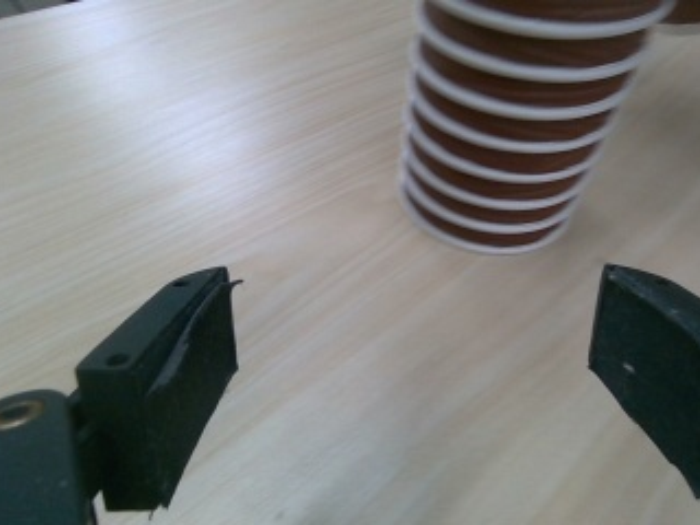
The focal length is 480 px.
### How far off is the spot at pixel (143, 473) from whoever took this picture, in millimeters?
69 mm

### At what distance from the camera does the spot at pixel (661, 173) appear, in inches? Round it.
10 in

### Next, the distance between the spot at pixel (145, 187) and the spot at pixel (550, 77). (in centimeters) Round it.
20 cm

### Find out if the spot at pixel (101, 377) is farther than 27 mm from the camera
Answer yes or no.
yes

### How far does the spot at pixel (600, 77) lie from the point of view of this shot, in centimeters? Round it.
16 cm

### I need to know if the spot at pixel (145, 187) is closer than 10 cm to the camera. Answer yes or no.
no

